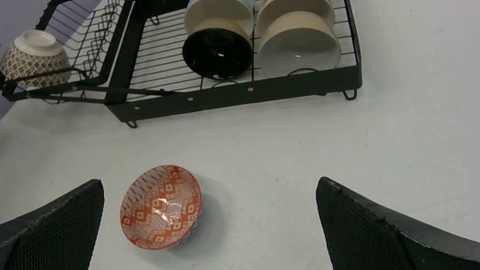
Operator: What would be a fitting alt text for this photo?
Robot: A gripper's dark fingers reach over a white surface with a small patterned bowl and a black wire dish rack holding dishes.
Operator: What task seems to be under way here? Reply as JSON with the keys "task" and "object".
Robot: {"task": "probably moving a bowl to or from a dish rack", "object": "small bowl with a red and white pattern"}
Operator: Relative to my gripper, is the red-patterned bowl located at <161, 206> on the left or the right? Reply in plain English.
Robot: Left for the red-patterned bowl located at <161, 206>.
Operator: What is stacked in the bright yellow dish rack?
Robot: The dish rack is black rather than yellow, and it holds several cups or bowls.
